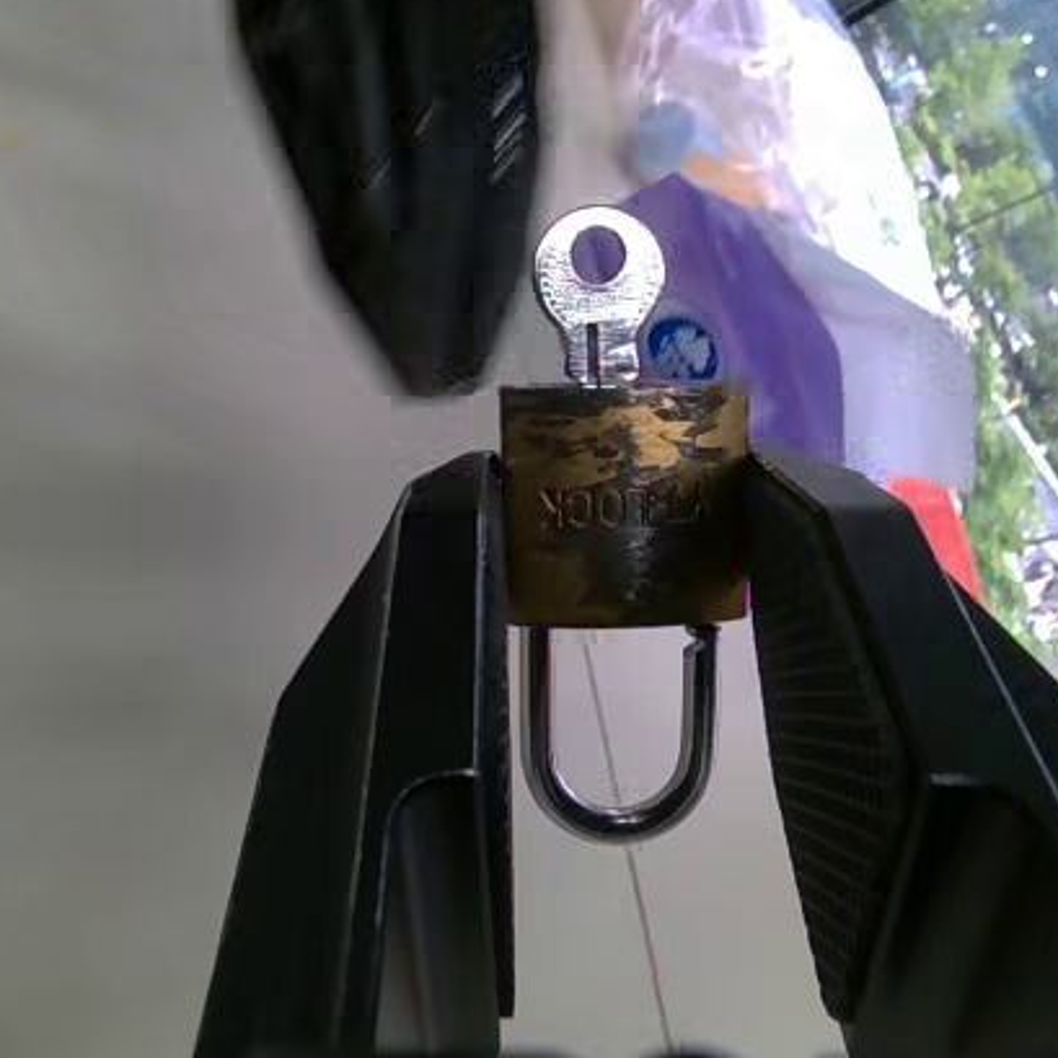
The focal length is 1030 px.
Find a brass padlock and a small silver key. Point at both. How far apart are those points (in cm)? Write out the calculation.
Brass padlock: at (627, 500), depth ≈ 9.4 cm
Small silver key: at (596, 288), depth ≈ 10.2 cm
Gap across the image ≈ 2.1 cm
Depth gap = 10.2 - 9.4 = 0.8 cm
Straight-line distance = √(gap across the image² + depth gap²) = √(2.1² + 0.8²) = 2.2 cm
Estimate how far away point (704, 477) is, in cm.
9.5
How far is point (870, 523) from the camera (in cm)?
7.5
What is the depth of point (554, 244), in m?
0.10
